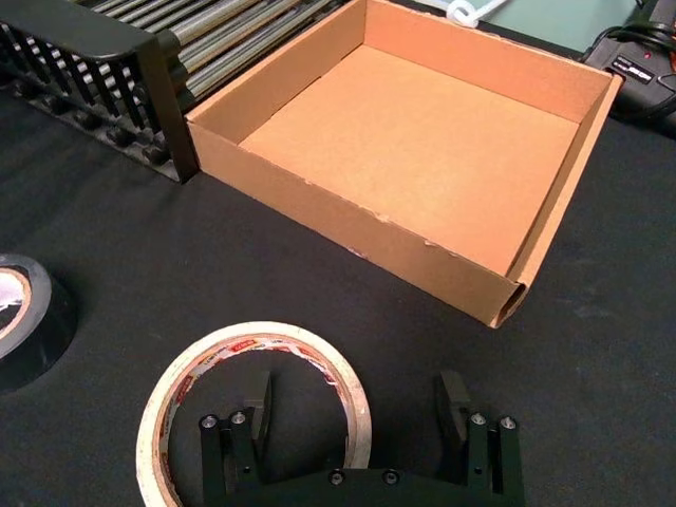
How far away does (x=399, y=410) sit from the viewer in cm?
18.1

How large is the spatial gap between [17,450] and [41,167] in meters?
0.176

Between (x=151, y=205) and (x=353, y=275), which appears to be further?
(x=151, y=205)

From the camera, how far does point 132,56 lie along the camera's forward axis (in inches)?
7.47

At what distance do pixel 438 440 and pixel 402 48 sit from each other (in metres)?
0.303

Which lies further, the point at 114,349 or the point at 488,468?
the point at 114,349

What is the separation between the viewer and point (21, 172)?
0.259 metres

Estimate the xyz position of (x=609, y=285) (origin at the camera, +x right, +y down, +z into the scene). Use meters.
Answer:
(0.145, 0.014, 0.221)

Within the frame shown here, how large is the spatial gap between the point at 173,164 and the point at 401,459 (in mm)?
211

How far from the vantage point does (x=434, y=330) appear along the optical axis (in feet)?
0.667

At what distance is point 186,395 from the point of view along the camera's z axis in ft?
0.598

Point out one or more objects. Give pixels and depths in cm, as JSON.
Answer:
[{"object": "white tape", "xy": [360, 423], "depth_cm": 17.0}]

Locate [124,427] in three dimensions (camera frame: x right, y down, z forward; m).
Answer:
(-0.091, 0.070, 0.173)

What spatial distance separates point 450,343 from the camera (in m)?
0.199

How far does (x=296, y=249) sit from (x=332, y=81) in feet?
0.541

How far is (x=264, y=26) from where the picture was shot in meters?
0.269

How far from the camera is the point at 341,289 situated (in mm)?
215

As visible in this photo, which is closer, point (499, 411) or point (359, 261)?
point (499, 411)
